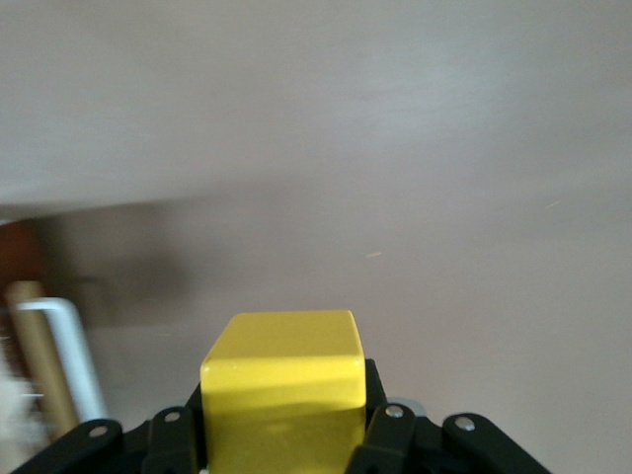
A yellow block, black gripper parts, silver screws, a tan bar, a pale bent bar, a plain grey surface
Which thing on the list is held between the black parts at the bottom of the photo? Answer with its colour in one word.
Yellow
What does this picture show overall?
A yellow block sits between black gripper parts with silver screws, in front of a plain grey surface, with some blurry brown, tan and pale objects at the left edge.
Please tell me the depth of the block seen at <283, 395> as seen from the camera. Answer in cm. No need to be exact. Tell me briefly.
Close to 12 cm.
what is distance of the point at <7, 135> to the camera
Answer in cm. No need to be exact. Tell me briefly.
The depth is 46 cm.
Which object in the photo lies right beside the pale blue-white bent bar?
A tan, wooden-looking bar
